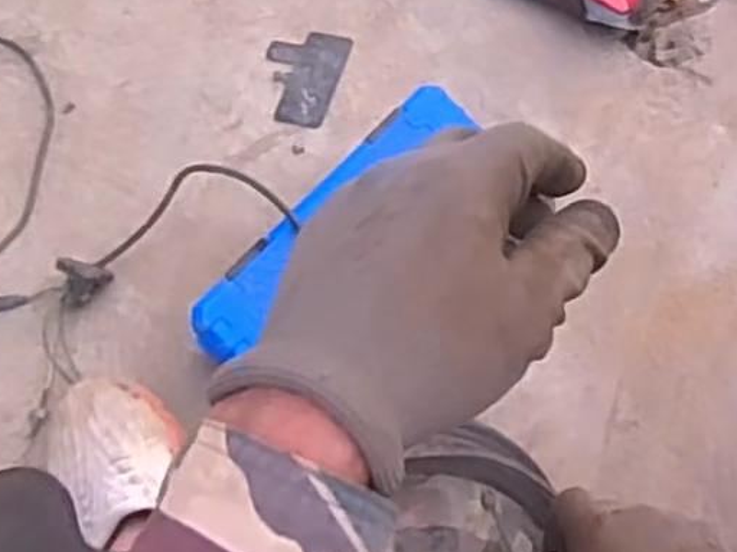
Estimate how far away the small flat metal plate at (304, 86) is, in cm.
106.6
